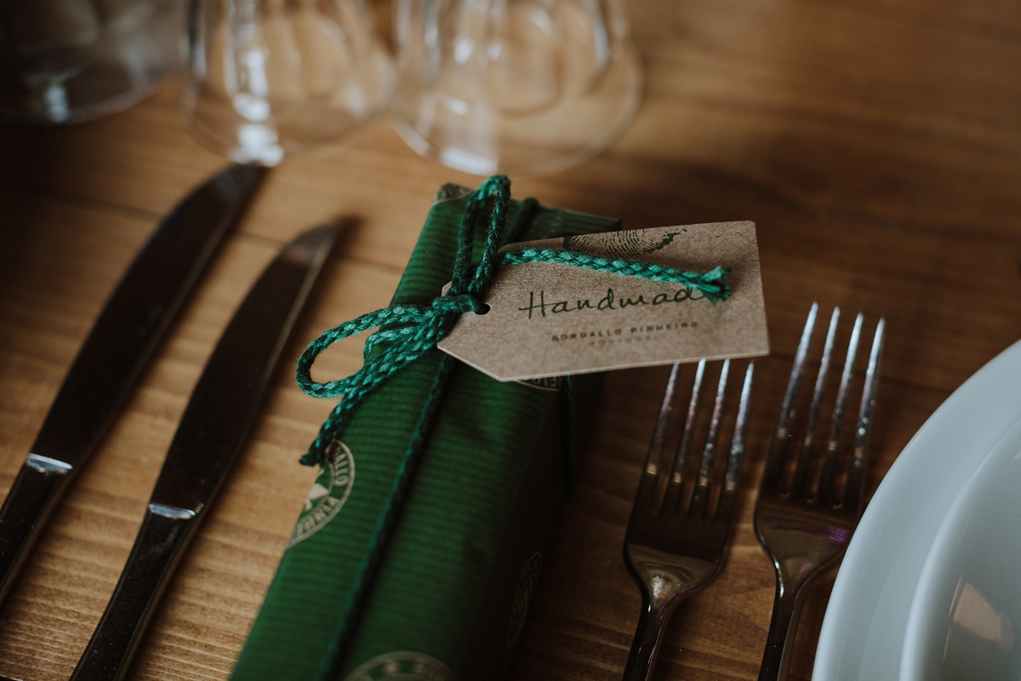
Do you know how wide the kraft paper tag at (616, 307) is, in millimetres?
26 millimetres
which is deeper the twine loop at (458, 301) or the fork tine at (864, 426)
the fork tine
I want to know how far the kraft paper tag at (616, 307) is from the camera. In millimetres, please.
203 millimetres
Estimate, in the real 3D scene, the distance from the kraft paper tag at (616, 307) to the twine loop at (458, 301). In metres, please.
0.031 metres
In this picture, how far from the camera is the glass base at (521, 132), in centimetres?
30.8 centimetres
